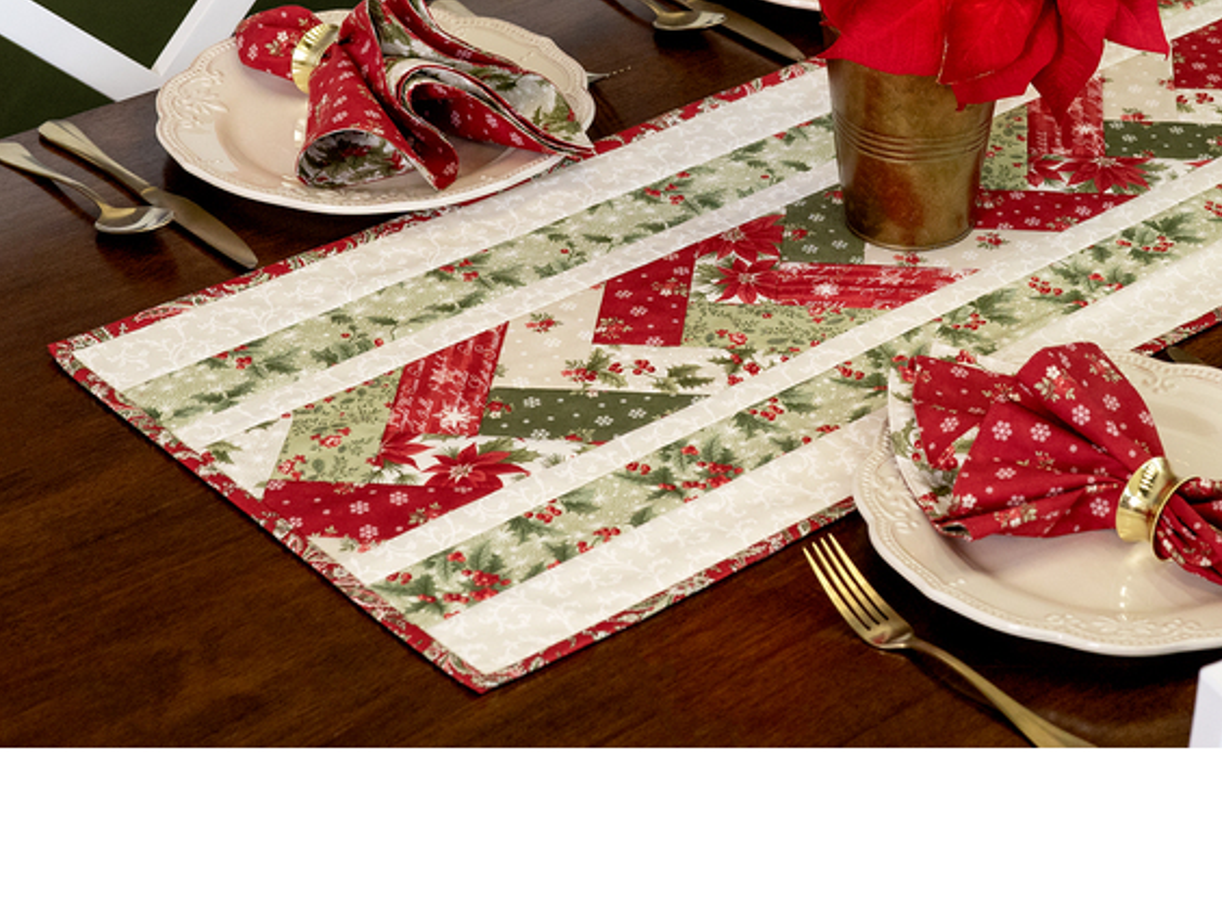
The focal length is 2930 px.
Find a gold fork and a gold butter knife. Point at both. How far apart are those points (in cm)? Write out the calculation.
Gold fork: pixel (906, 640), depth: about 149.8 cm
Gold butter knife: pixel (694, 3), depth: about 212.5 cm
Gap across the image: about 37.7 cm
Depth gap = 212.5 - 149.8 = 62.7 cm
Straight-line distance = sqrt(gap across the image^2 + depth gap^2) = sqrt(37.7^2 + 62.7^2) = 73.2 cm
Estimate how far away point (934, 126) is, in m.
1.77
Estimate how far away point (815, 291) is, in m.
1.79
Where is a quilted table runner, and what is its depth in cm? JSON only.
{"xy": [757, 311], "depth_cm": 177.0}
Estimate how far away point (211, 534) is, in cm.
156.8
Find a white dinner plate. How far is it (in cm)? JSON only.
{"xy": [1129, 575], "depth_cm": 154.6}
